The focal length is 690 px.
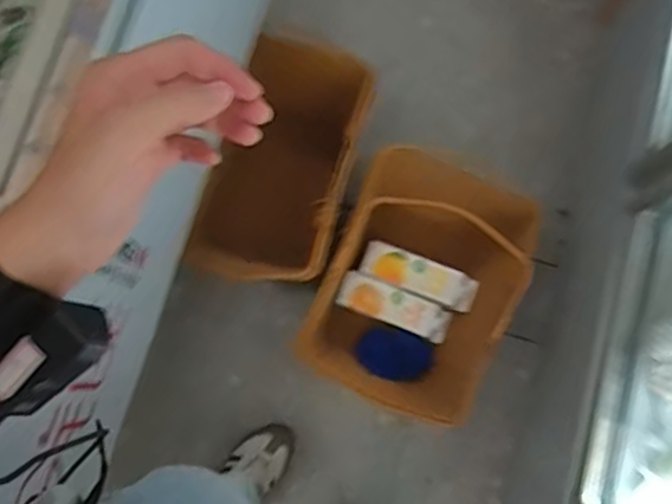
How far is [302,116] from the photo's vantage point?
1.352 meters

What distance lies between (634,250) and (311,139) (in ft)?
2.067

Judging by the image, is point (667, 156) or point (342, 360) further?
point (342, 360)

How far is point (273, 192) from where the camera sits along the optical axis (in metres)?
1.412

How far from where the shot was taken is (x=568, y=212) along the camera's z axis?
1479mm

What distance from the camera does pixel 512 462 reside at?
1399mm

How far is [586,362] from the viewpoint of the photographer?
1113 millimetres

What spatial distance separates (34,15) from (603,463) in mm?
955

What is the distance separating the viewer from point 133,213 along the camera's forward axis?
0.371m

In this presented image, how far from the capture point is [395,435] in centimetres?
151.3

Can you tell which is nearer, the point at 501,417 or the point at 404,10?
the point at 501,417

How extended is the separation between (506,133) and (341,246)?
57.5cm

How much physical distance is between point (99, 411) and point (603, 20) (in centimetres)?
128.5

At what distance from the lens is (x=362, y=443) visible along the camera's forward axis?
1508 mm

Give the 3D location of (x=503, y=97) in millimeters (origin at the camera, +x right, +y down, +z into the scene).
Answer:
(383, -353, 1576)

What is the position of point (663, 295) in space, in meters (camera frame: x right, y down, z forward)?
(0.493, 0.065, 1.038)

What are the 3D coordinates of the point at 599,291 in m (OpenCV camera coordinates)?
(0.431, 0.065, 1.129)

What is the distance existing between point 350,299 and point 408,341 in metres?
0.148

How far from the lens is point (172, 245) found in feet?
3.576

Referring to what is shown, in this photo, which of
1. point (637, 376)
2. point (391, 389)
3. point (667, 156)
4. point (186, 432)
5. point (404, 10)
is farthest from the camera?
point (404, 10)

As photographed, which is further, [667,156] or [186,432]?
[186,432]

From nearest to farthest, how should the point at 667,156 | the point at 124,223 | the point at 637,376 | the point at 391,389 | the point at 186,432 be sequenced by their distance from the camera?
1. the point at 124,223
2. the point at 667,156
3. the point at 637,376
4. the point at 391,389
5. the point at 186,432

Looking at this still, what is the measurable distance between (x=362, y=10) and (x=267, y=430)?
39.65 inches
